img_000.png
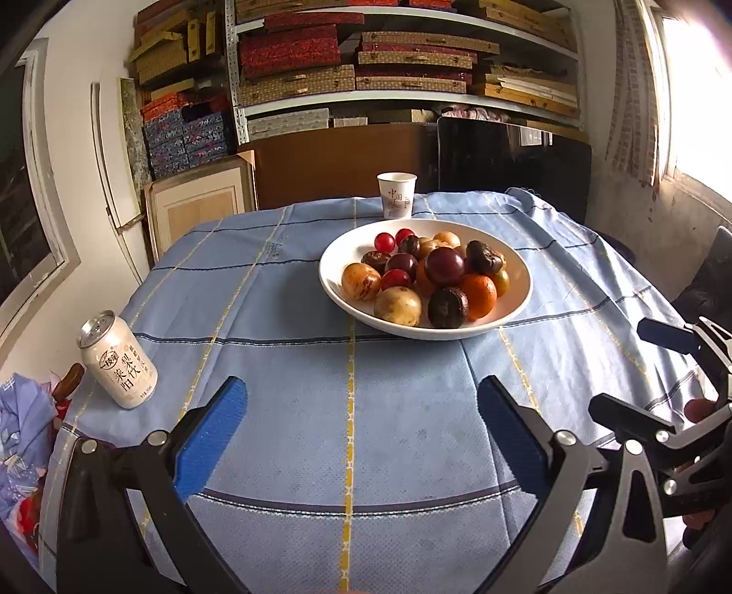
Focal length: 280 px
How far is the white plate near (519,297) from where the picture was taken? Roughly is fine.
269 millimetres.

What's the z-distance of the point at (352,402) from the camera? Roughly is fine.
220 millimetres.

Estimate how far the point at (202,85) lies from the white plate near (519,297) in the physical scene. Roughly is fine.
1856 millimetres.

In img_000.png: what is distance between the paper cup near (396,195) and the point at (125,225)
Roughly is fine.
1392 millimetres.

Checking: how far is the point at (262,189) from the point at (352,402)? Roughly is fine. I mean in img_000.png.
1258 millimetres.

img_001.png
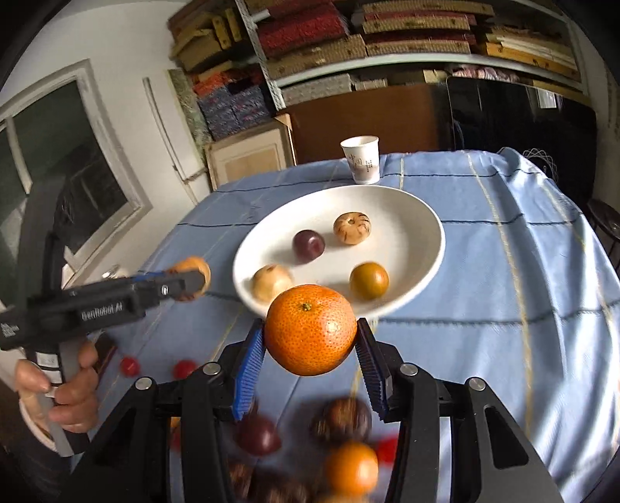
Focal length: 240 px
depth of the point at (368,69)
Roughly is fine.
920 millimetres.

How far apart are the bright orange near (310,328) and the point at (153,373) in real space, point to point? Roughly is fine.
269 millimetres.

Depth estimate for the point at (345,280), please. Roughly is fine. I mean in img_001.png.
262 millimetres.

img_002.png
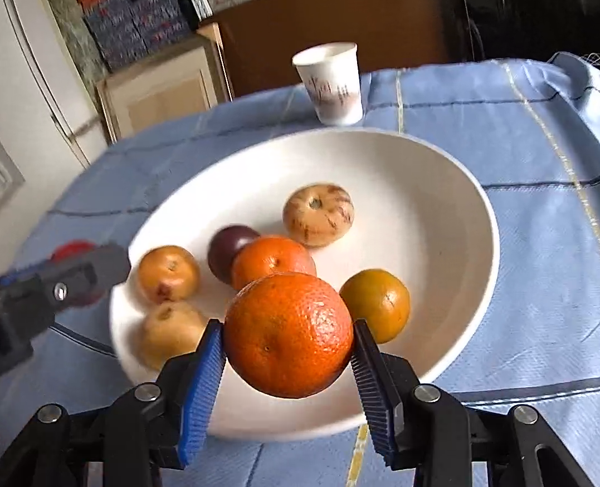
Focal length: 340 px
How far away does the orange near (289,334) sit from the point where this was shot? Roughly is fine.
100 millimetres.

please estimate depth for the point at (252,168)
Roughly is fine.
300 millimetres.

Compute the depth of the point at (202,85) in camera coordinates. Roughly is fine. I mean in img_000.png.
1074 millimetres.

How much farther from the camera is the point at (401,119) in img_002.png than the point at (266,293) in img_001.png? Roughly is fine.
107 millimetres.

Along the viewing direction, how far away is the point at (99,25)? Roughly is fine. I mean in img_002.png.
1146 millimetres.

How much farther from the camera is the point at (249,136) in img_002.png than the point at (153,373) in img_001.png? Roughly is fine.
183 millimetres.

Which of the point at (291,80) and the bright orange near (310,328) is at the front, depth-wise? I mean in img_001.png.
The bright orange near (310,328).

